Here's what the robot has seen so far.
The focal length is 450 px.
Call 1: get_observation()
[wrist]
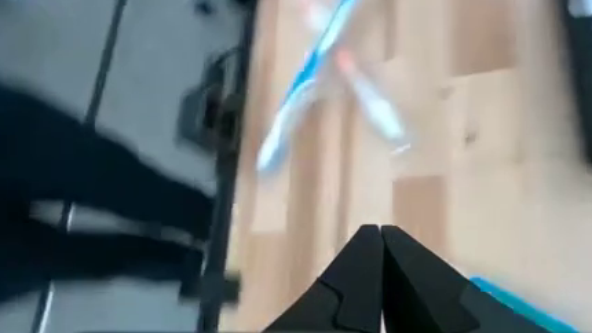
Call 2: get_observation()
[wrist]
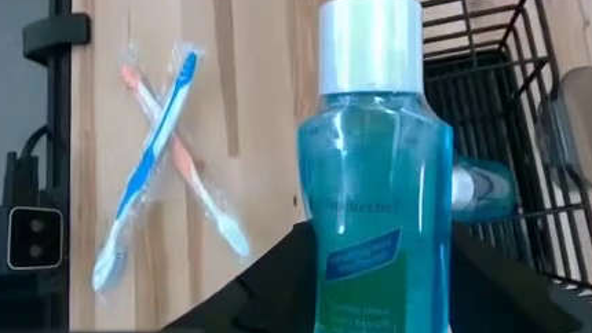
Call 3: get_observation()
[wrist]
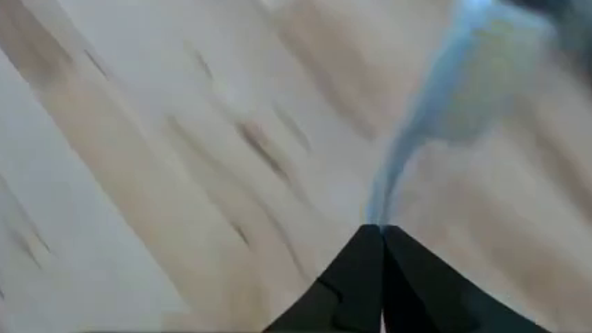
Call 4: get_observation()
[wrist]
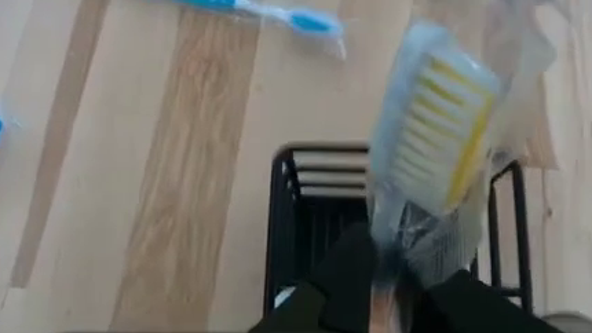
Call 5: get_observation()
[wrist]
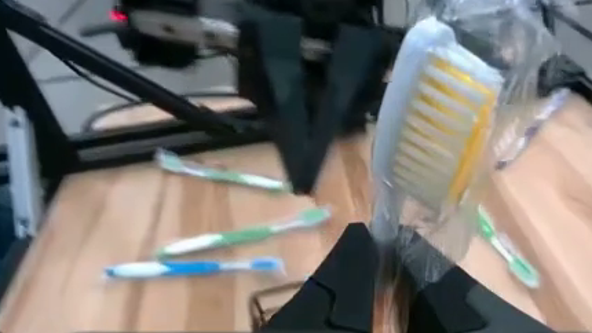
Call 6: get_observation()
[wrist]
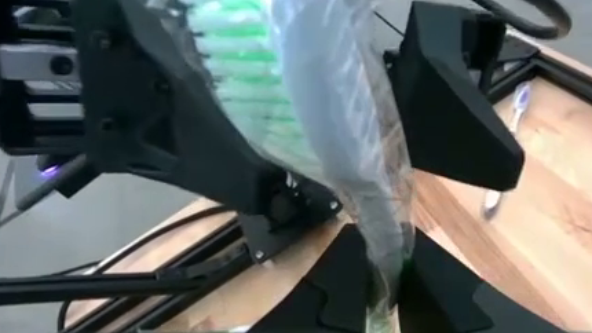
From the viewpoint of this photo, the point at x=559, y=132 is 47.5cm away.
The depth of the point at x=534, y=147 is 47.8cm.
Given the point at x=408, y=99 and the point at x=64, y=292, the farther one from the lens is the point at x=64, y=292.
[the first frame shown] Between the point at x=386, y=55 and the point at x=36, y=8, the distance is 263.4cm.
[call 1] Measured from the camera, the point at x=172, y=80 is 182.6cm away.
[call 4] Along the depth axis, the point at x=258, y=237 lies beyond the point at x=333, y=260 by 14.5cm.
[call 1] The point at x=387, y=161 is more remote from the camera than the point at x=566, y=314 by 8.8cm.
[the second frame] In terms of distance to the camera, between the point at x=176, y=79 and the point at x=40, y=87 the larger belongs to the point at x=40, y=87.
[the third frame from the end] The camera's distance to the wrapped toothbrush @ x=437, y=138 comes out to 8.0cm.
